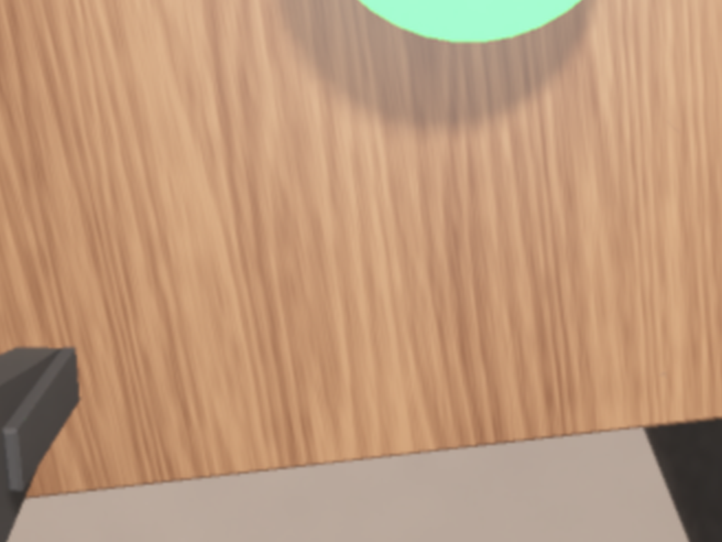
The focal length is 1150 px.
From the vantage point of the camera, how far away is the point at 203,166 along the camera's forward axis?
40.2cm

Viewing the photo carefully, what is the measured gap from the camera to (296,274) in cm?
41.2

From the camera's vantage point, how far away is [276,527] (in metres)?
1.464

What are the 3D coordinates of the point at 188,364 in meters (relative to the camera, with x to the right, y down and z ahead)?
(-0.063, 0.034, 0.425)

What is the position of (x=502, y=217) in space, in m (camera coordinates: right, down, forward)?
(0.050, -0.019, 0.401)

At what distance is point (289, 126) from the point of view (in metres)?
0.396

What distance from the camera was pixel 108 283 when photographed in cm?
41.7

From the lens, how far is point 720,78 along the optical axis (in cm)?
38.2

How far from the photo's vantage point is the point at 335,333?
418mm

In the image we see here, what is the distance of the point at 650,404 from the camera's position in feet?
1.375

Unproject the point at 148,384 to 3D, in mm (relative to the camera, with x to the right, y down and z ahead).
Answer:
(-78, 42, 428)

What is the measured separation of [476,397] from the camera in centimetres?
42.2
